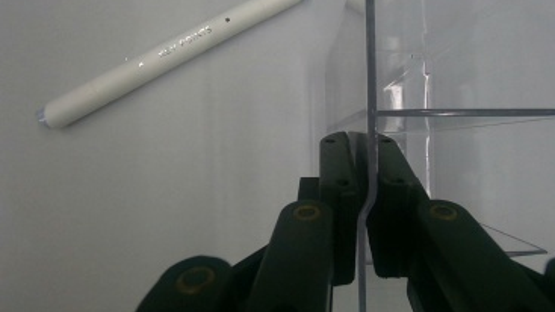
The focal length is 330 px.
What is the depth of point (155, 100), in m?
0.173
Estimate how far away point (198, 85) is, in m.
0.178
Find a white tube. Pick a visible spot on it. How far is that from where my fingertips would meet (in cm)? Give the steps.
Where the fingertips would meet: at (346, 156), depth ≈ 11.2 cm
White tube: at (173, 50), depth ≈ 16.9 cm
Ahead = object depth - fingertip depth = 16.9 - 11.2 = 5.7 cm
Right of the fingertips ≈ -8.5 cm
Down from the fingertips ≈ -5.1 cm
Total distance = √(ahead² + right² + down²) = √(5.7² + (-8.5)² + (-5.1)²) = 11.4 cm
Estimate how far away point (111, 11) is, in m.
0.171
